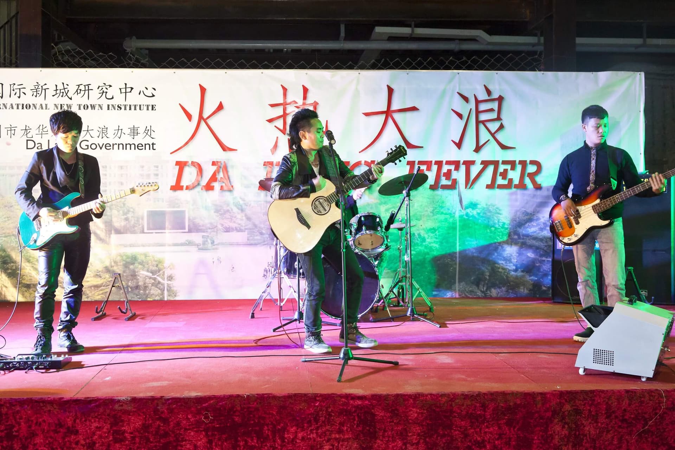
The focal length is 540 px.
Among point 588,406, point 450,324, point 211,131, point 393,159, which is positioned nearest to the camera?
point 588,406

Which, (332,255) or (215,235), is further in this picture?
(215,235)

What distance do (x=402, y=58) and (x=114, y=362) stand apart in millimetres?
7598

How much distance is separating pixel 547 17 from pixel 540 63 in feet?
3.03

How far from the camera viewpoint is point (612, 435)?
3.07m

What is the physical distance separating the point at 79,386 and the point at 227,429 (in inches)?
39.5

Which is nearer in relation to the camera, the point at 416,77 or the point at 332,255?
the point at 332,255

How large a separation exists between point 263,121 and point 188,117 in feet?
3.23

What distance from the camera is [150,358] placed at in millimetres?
4066

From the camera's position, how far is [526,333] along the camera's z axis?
4973mm

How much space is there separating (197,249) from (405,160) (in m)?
3.04

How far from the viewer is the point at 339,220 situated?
4.26m

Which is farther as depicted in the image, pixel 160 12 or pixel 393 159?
pixel 160 12

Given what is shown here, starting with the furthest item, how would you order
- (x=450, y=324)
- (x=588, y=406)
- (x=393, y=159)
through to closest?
(x=450, y=324) → (x=393, y=159) → (x=588, y=406)

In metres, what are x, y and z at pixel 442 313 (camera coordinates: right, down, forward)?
(1.20, 1.01, 6.14)

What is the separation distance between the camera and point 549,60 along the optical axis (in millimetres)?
7574

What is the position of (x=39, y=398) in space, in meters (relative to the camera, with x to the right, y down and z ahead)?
(-1.65, 0.96, 2.98)

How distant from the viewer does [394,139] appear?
724cm

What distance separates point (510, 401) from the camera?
3.08 meters

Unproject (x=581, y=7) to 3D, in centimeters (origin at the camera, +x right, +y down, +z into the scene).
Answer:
(360, -322, 793)

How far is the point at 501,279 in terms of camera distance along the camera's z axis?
738 centimetres

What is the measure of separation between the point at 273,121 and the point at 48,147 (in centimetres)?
291

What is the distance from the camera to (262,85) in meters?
7.15
